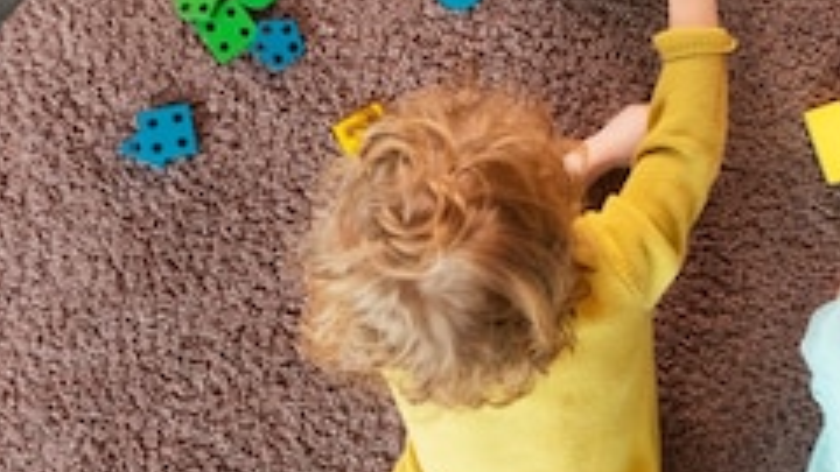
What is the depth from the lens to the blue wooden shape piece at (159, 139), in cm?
116.8
